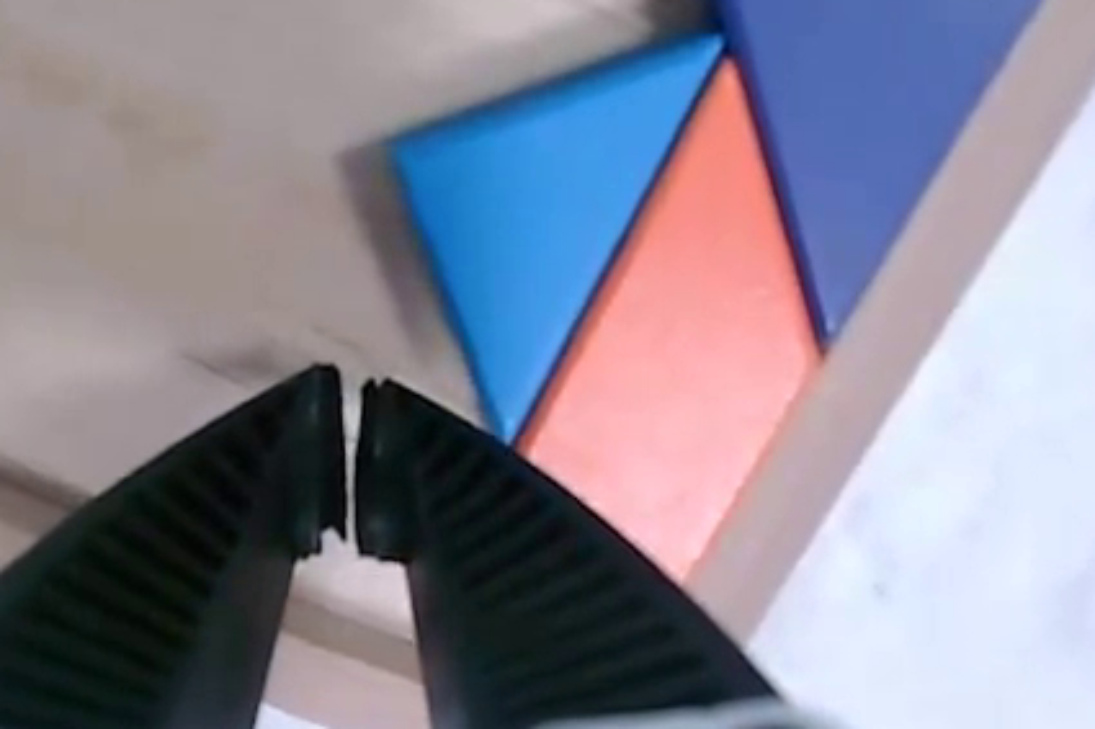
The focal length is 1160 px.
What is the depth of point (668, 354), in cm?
11.8
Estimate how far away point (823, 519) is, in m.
0.125
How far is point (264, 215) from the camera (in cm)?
12.2
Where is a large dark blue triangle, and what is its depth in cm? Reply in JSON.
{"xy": [864, 24], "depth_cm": 11.0}
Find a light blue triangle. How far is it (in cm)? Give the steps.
Pixel: (537, 191)
Edges: (413, 133), (620, 243)
Size in the image = sqrt((620 - 413)^2 + (243 - 133)^2) = 234 px
Actual size ≈ 2.3 cm
Depth = focal length * actual size / size in the image = 1160 * 2.3 / 234 = 11.4 cm
